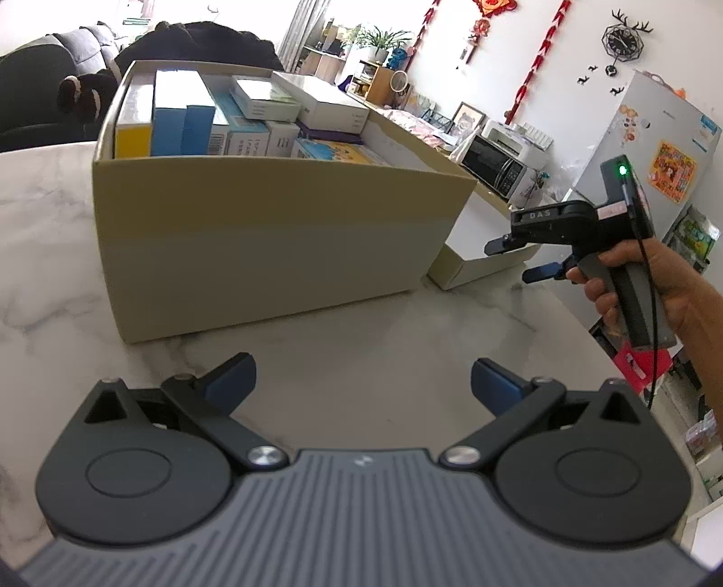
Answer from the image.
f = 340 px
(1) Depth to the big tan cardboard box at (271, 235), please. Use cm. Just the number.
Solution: 16.0
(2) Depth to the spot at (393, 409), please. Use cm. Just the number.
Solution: 19.5
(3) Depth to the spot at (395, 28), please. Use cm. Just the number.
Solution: 258.8
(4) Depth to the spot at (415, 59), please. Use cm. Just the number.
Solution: 249.4
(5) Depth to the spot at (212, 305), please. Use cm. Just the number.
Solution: 16.9
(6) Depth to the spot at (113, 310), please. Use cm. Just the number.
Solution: 13.3
